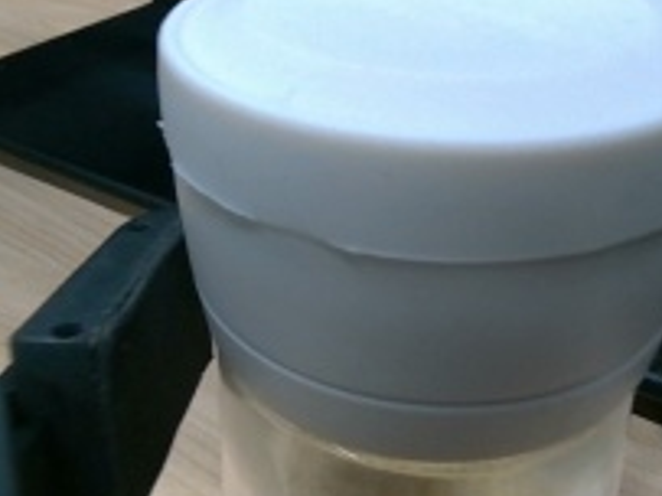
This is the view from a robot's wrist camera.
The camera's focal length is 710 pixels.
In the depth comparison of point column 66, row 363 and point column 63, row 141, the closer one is point column 66, row 363.
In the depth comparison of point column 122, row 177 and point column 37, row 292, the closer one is point column 37, row 292.
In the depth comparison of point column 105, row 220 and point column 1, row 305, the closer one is point column 1, row 305.
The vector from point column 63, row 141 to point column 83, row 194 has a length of 0.8 inches.
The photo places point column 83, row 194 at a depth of 6.6 inches.
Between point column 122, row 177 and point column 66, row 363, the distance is 5.2 inches.
